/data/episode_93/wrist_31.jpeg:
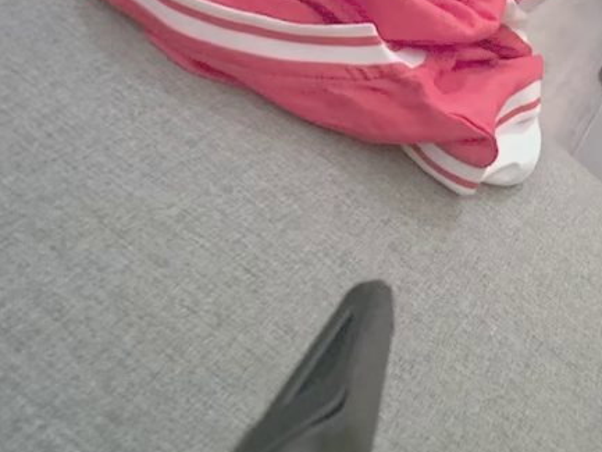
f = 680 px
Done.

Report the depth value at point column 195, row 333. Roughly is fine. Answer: Roughly 20 cm.
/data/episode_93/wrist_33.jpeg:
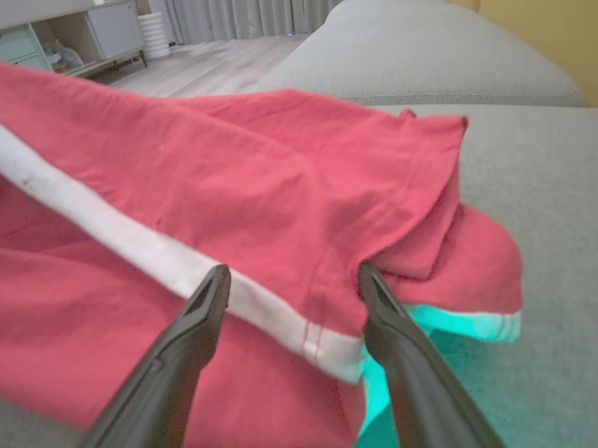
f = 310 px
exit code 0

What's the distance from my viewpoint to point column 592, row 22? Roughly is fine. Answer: 51 cm.
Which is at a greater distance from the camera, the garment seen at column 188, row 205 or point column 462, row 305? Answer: The garment seen at column 188, row 205 is further.
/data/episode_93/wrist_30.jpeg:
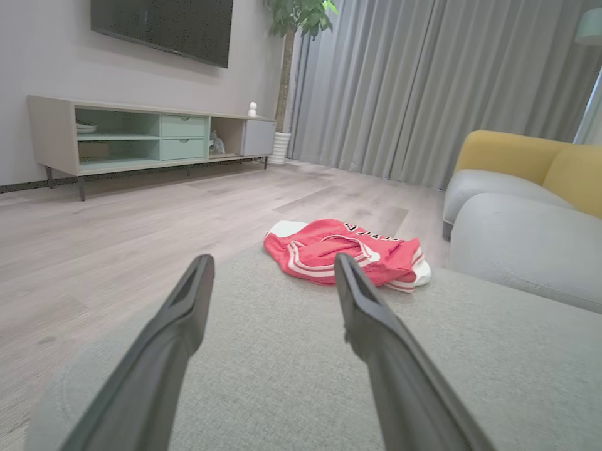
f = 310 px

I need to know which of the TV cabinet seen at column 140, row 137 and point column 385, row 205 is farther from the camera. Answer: My answer is point column 385, row 205.
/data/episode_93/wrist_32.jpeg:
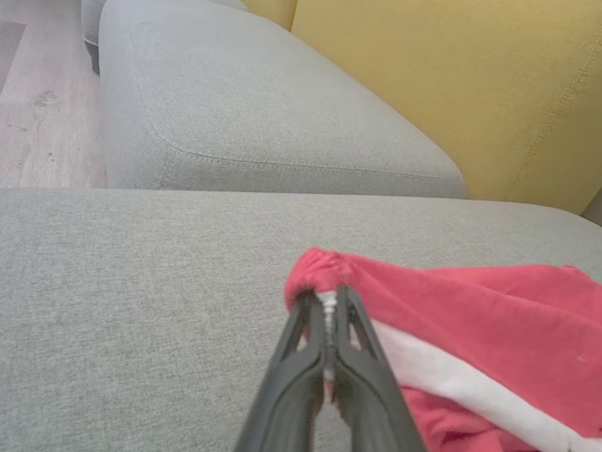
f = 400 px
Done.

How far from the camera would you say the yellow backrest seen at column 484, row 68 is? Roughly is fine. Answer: 76 cm from the camera.
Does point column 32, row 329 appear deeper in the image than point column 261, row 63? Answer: No.
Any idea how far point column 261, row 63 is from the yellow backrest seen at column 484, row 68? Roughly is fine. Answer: The distance is about 42 cm.
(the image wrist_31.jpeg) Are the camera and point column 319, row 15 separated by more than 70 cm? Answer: No.
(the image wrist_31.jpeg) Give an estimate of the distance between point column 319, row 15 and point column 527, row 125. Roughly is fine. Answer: ~12 cm
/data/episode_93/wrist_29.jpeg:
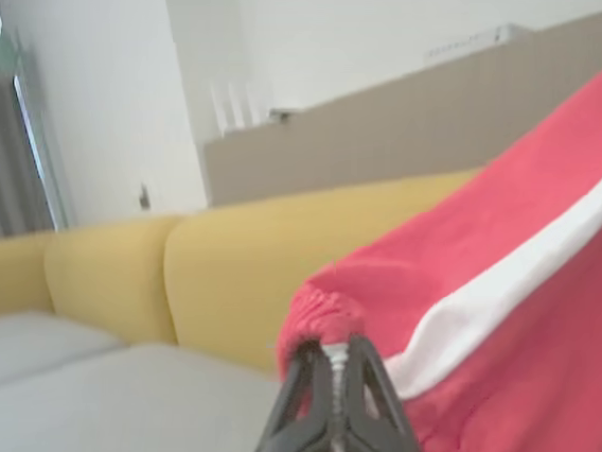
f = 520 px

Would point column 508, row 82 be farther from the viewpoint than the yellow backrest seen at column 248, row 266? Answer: No.
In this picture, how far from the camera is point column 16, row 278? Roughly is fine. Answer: Roughly 235 cm from the viewpoint.
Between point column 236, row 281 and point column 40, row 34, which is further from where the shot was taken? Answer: Point column 40, row 34 is deeper.
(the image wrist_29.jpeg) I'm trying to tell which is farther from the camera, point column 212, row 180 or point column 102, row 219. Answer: I think point column 102, row 219.
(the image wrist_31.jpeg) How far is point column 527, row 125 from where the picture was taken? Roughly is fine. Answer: The depth is 33 cm.
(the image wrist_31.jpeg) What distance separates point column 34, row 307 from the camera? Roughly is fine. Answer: It's roughly 18 cm from the lens.
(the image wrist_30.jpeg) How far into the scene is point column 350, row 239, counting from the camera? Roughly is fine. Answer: Point column 350, row 239 sits about 49 cm away.
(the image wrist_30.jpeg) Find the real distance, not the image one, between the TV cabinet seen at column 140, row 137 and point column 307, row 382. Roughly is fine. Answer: Best guess: 196 cm.
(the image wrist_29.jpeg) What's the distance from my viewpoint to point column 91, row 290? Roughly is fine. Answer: Depth: 192 cm.
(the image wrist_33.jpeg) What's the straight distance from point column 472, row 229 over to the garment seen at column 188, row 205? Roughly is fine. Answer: About 11 cm, straight-line.
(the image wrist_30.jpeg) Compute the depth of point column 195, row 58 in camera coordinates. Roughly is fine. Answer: Point column 195, row 58 sits about 228 cm away.
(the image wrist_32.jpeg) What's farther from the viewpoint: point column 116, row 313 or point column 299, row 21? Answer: That would be point column 299, row 21.
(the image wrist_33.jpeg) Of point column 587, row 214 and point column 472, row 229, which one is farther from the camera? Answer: Looks like point column 587, row 214.
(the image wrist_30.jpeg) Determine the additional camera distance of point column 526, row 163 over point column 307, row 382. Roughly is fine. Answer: 225 cm farther.
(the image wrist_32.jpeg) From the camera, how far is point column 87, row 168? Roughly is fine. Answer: It's about 104 cm away.
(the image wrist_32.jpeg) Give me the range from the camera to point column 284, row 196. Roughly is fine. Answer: That's 39 cm.
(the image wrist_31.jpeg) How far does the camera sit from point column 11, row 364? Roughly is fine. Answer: Point column 11, row 364 sits about 17 cm away.
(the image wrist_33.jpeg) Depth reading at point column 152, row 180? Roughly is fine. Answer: Looks like 15 cm.
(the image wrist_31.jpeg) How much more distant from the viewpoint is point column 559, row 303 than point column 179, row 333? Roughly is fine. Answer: Point column 559, row 303 is 8 cm farther back.
